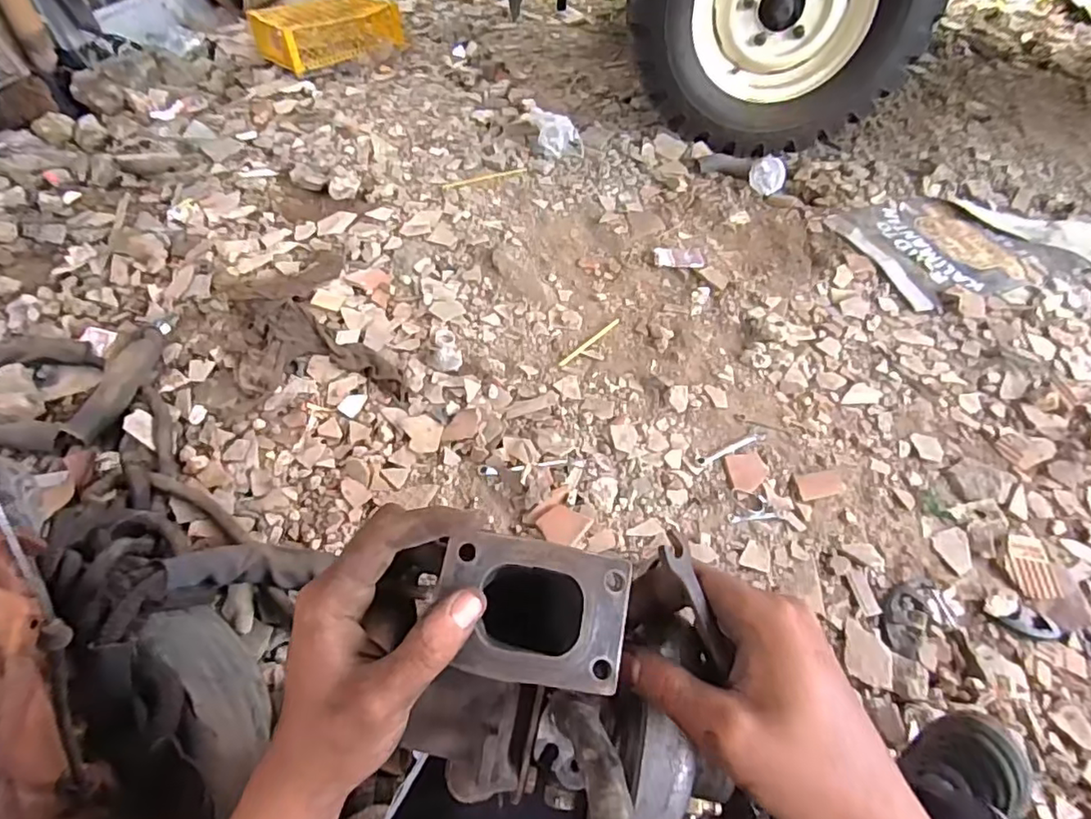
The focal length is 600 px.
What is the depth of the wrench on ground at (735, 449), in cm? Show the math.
Edges: (699, 465), (762, 434)
Actual size parallel to the image plane ≈ 13.2 cm
Size in pixels = sqrt((762 - 699)^2 + (465 - 434)^2) = 70 px
Depth = focal length * actual size / size in pixels = 600 * 13.2 / 70 = 113.1 cm
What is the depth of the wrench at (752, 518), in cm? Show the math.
Edges: (728, 519), (780, 516)
Actual size parallel to the image plane ≈ 9.1 cm
Size in pixels = sqrt((780 - 728)^2 + (519 - 516)^2) = 52 px
Depth = focal length * actual size / size in pixels = 600 * 9.1 / 52 = 105.0 cm
